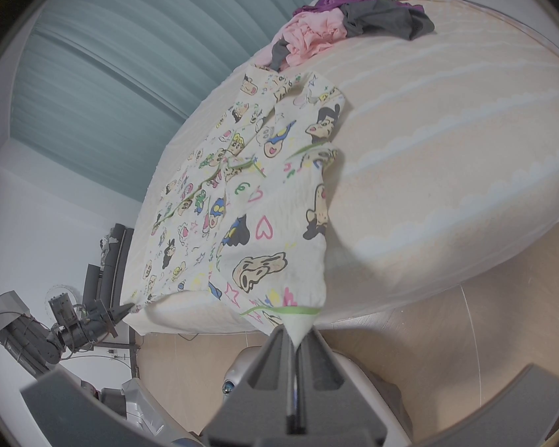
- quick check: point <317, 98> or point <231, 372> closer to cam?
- Point <317, 98>
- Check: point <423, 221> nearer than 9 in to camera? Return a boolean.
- True
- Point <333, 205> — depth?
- ~5.8 in
